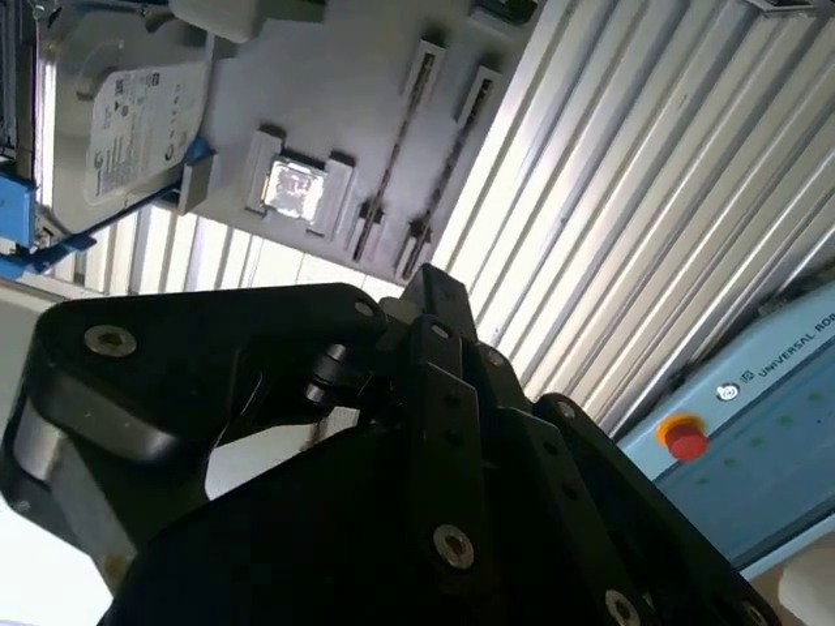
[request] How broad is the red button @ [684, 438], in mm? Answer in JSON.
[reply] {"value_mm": 29}
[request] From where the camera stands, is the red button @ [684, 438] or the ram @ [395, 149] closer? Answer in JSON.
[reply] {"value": "ram"}
